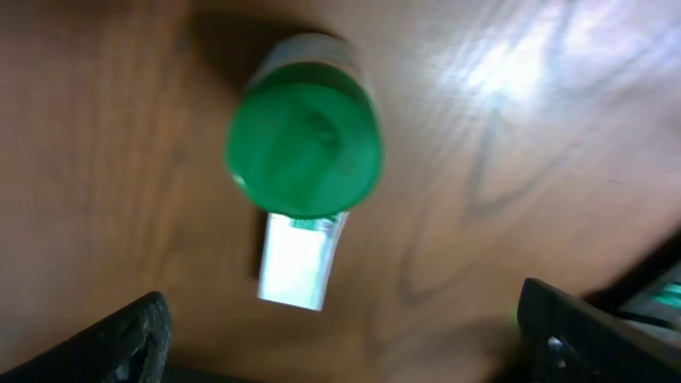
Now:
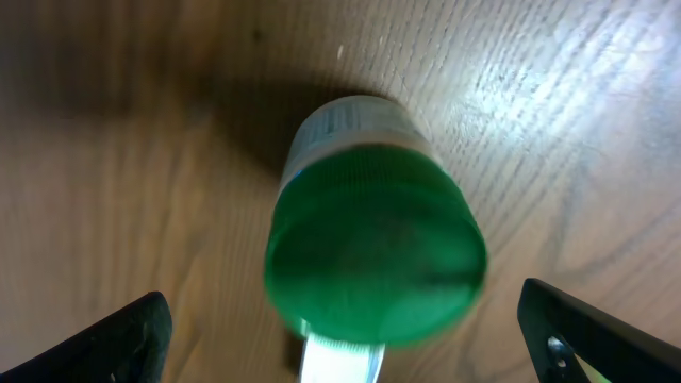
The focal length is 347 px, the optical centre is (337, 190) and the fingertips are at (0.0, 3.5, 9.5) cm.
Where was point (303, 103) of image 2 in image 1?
[271, 39]
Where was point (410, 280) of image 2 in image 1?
[327, 161]
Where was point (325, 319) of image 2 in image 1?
[268, 190]
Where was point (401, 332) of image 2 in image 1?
[327, 208]
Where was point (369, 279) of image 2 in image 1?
[299, 157]
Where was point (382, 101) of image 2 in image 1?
[334, 40]
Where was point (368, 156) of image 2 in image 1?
[306, 69]
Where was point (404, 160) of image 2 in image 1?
[333, 75]
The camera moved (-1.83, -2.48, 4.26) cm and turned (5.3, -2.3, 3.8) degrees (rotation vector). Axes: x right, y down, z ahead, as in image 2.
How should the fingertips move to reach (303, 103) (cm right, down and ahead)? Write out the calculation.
Match in image 1: (271, 39)
Lens distortion: small
With the camera's turn undone = (271, 39) rotated by (-5.3, 2.3, -3.8) degrees = (279, 81)
Disparity in x = 279 - 303 = -24 px
Pixels from centre = 279 - 337 = -58 px
Depth = (focal length * move right - pixels from centre * move ahead) / disparity = (347 * (-1.83) - (-58) * 4.26) / (-24) = (-635.01 - (-247.08)) / (-24) = -387.93 / (-24) = 16.2 cm
Right of the camera = (x - centre x) * depth / focal length = (303 - 337) * 16.2 / 347 = -1.6 cm
Down from the camera = (y - centre y) * depth / focal length = (103 - 190) * 16.2 / 347 = -4.1 cm
From the fingertips = (right, down, depth) - fingertips = (-1.6, -4.1, 16.2) - (0.0, 3.5, 9.5) = (-1.6, -7.6, 6.7) cm
Would closing now pinch that exact spot? no
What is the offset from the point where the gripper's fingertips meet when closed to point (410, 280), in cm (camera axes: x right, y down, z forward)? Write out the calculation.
Match in image 1: (327, 161)
Lens distortion: small
With the camera's turn undone = (327, 161) rotated by (-5.3, 2.3, -3.8) degrees = (340, 193)
Disparity in y = 193 - 280 = -87 px
Pixels from centre = 193 - 190 = 3 px
Depth = (focal length * move down - pixels from centre * move ahead) / disparity = (347 * (-2.48) - 3 * 4.26) / (-87) = (-860.56 - 12.78) / (-87) = -873.34 / (-87) = 10.0 cm
Right of the camera = (x - centre x) * depth / focal length = (410 - 337) * 10.0 / 347 = 2.1 cm
Down from the camera = (y - centre y) * depth / focal length = (280 - 190) * 10.0 / 347 = 2.6 cm
From the fingertips = (right, down, depth) - fingertips = (2.1, 2.6, 10.0) - (0.0, 3.5, 9.5) = (2.1, -0.9, 0.5) cm
Would closing now pinch that exact spot? maybe
